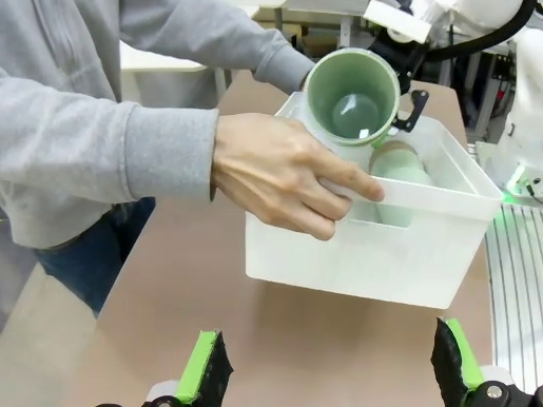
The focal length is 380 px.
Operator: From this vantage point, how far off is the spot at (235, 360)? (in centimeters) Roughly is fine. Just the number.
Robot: 49
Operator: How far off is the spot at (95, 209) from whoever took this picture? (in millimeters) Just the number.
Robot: 650
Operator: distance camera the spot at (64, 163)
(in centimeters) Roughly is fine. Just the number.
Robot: 29
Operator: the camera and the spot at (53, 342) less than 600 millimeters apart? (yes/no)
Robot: no
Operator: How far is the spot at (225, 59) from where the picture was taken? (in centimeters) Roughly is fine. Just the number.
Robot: 56
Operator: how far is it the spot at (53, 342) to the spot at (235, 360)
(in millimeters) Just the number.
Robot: 1355
